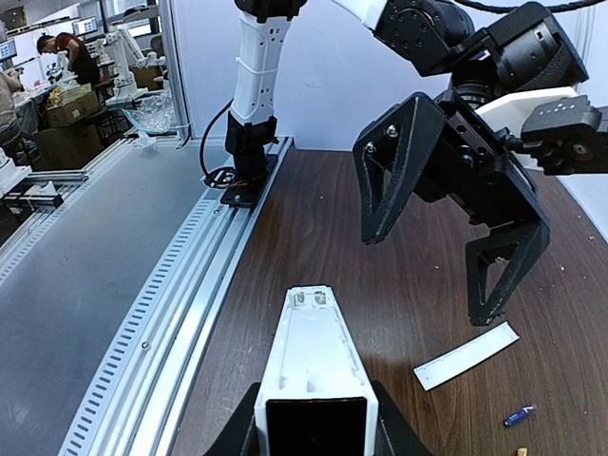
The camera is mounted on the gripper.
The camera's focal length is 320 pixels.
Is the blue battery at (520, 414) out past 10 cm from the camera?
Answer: Yes.
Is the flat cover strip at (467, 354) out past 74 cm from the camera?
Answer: No.
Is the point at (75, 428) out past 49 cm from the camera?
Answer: No.
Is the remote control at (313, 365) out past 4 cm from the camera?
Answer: Yes.
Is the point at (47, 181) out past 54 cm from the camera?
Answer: Yes.
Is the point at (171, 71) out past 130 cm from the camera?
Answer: No.
